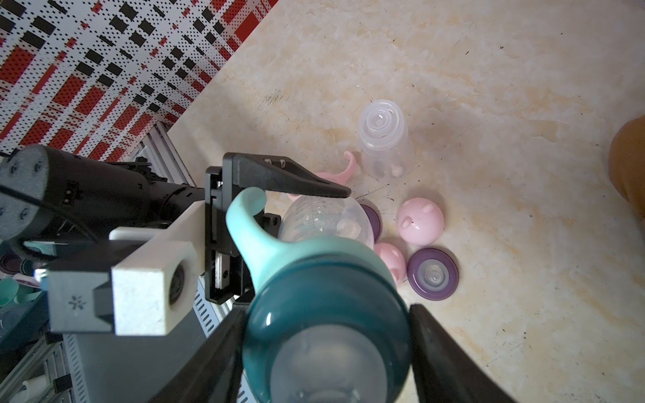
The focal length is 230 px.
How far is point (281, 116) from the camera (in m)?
0.482
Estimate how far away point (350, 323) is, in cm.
7.3
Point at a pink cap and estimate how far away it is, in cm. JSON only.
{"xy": [420, 217], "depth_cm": 30.9}
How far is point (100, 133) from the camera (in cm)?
53.9
